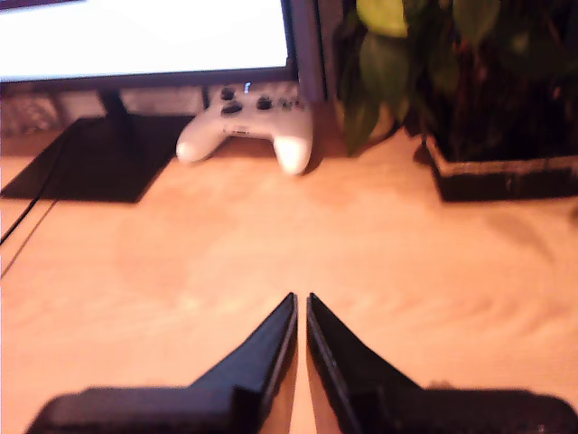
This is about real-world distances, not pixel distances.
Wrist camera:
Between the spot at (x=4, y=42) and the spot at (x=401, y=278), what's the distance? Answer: 16.1 inches
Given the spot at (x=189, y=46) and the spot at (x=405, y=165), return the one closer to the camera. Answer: the spot at (x=189, y=46)
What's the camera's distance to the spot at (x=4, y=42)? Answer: 14.8 inches
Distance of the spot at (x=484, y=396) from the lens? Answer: 2.2 inches
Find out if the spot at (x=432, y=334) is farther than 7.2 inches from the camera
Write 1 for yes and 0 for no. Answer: 1
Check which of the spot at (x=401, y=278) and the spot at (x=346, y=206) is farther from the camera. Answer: the spot at (x=346, y=206)
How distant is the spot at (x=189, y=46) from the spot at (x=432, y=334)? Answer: 11.3 inches
